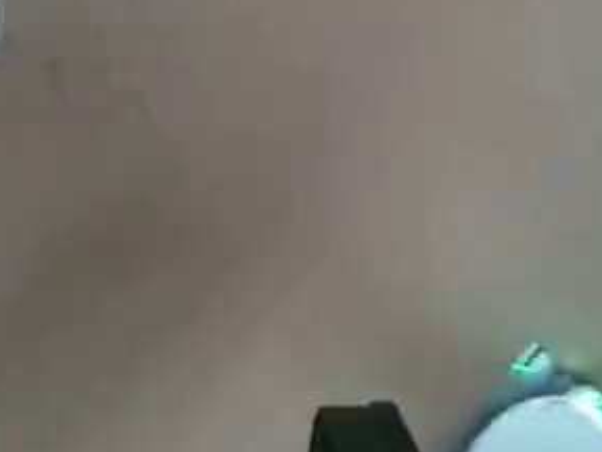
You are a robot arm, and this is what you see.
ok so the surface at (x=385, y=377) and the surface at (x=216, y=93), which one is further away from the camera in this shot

The surface at (x=385, y=377)

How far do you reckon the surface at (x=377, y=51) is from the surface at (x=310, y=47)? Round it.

2 inches

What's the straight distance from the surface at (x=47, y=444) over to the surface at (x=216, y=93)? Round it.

10 inches

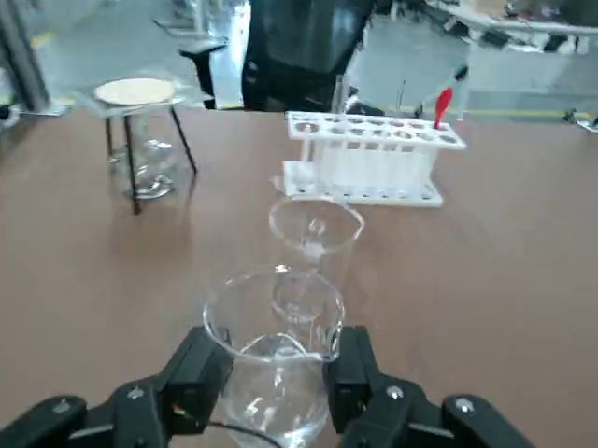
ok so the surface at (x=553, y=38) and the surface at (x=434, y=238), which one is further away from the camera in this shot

The surface at (x=553, y=38)

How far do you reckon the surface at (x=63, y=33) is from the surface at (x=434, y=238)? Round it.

169 inches

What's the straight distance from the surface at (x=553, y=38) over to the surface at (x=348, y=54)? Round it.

102 inches

